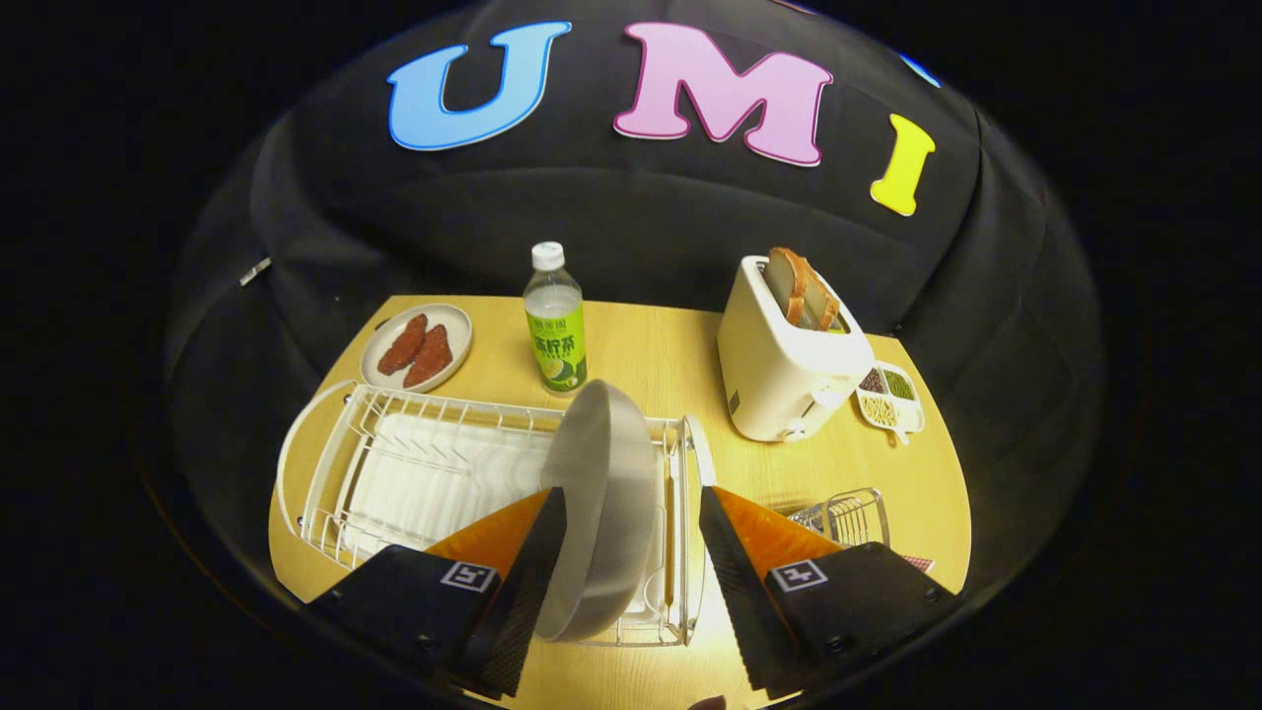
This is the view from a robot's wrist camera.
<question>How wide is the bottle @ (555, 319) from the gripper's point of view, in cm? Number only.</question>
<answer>5.3</answer>
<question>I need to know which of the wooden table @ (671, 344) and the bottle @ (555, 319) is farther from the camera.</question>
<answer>wooden table</answer>
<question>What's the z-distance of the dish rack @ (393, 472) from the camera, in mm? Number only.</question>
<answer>266</answer>
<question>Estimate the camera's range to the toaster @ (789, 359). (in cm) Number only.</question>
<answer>26.0</answer>
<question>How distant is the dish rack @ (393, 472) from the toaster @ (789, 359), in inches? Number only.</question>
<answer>16.9</answer>
